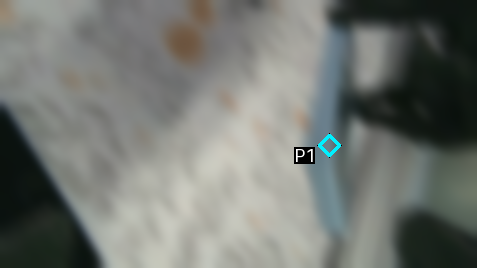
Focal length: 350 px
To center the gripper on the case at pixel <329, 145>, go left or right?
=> right
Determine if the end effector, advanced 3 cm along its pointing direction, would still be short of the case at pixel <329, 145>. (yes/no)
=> yes
